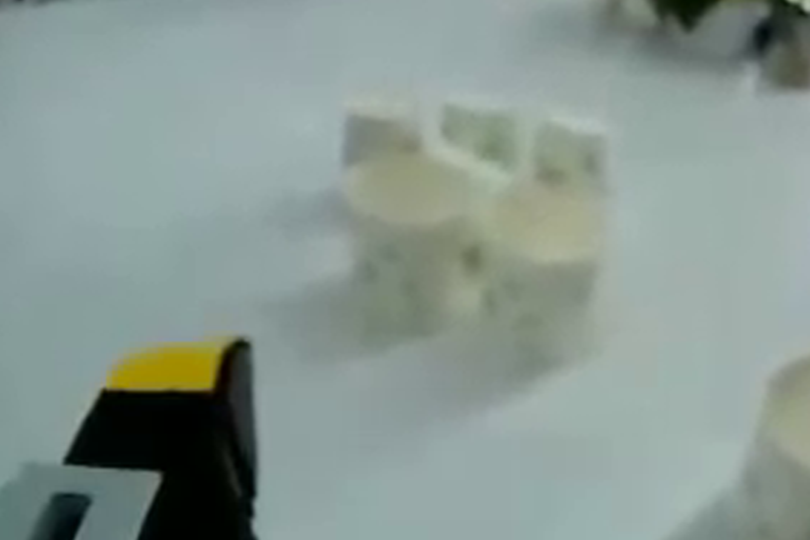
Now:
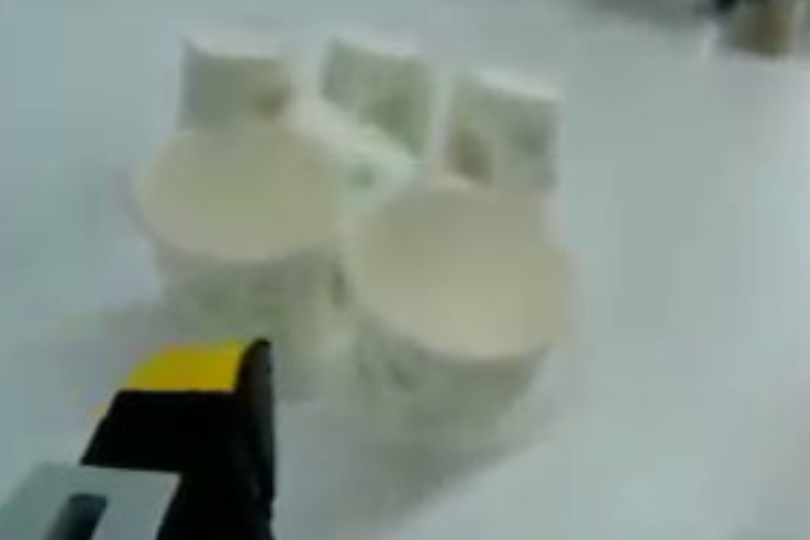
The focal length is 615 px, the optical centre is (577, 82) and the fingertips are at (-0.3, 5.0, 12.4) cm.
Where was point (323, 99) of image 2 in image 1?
[444, 141]
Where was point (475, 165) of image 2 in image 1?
[556, 178]
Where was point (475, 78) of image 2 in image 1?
[551, 122]
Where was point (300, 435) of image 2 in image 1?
[438, 352]
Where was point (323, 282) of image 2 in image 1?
[455, 257]
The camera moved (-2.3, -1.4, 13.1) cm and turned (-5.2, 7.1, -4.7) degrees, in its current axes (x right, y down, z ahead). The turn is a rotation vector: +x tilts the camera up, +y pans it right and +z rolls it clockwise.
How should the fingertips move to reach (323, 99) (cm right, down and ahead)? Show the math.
Match in image 1: (444, 141)
Lens distortion: too large to triangulate
Depth by eye ≈ 27.0 cm
Right of the camera ≈ -11.9 cm
Down from the camera ≈ 0.8 cm
From the fingertips = (right, down, depth) - fingertips = (-11.9, 0.8, 27.0) - (-0.3, 5.0, 12.4) = (-11.6, -4.2, 14.6) cm
Is that point where the fingertips would close? no
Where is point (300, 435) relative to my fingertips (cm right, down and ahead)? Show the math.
Match in image 1: (438, 352)
Lens distortion: too large to triangulate
Depth by eye ≈ 17.7 cm
Right of the camera ≈ -9.9 cm
Down from the camera ≈ 12.6 cm
From the fingertips = (right, down, depth) - fingertips = (-9.9, 12.6, 17.7) - (-0.3, 5.0, 12.4) = (-9.6, 7.6, 5.3) cm
Is that point where the fingertips would close? no
